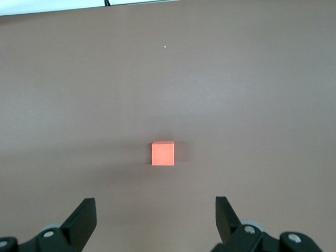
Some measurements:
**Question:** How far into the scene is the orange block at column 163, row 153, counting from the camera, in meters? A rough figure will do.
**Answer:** 0.56 m

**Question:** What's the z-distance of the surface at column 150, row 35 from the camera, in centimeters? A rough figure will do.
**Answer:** 60 cm

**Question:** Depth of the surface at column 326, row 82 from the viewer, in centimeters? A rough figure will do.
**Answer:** 59 cm

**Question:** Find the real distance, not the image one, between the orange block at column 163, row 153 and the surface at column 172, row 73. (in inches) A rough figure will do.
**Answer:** 9 in

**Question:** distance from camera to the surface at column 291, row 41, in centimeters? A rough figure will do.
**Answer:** 59 cm

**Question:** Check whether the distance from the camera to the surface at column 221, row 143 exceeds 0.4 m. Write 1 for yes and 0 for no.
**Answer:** 1

